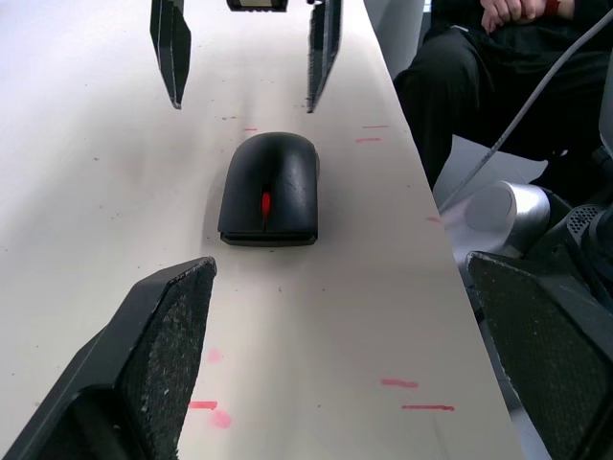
**Question:** How much is the width of the mouse near (269, 201)? I need it in cm. Roughly is fine. Digits only.
**Answer:** 6

**Question:** What's the depth of the mouse near (269, 201) in this frame? I need it in cm. Roughly is fine. Digits only.
**Answer:** 22

